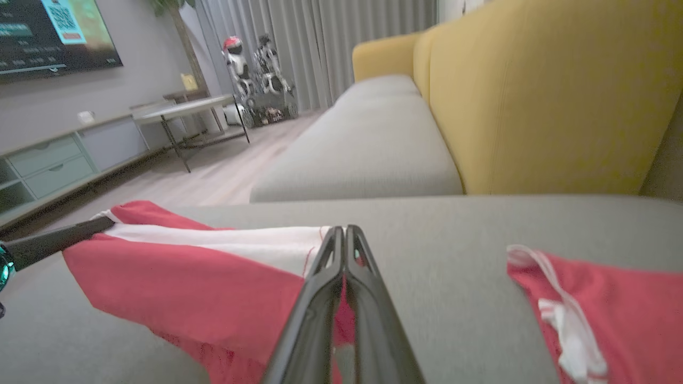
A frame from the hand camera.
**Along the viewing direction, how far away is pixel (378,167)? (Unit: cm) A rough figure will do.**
65

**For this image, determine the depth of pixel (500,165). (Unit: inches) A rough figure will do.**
20

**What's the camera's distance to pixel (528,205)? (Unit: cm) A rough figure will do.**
38

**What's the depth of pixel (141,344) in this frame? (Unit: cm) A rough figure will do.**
27

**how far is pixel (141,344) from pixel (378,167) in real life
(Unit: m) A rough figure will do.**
0.55

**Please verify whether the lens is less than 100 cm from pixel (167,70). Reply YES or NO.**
NO

